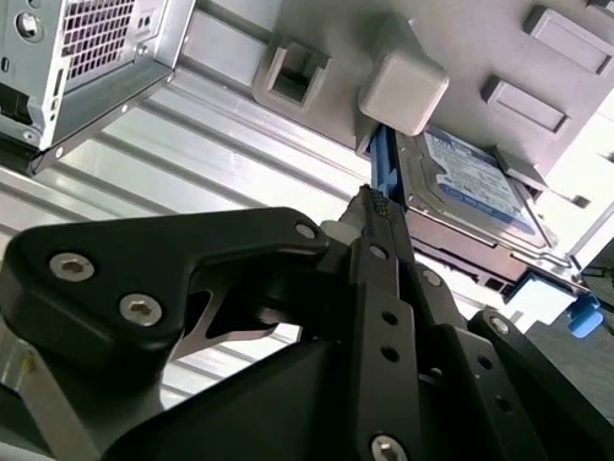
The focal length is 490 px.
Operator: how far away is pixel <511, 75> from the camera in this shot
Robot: It's 31.2 centimetres away.
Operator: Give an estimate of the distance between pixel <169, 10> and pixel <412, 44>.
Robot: The distance is about 17.8 centimetres.
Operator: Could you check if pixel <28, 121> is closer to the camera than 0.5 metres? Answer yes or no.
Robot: Yes.
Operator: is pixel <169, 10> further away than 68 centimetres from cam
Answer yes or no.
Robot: No.
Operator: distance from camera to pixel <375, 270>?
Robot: It's about 11.0 centimetres away.
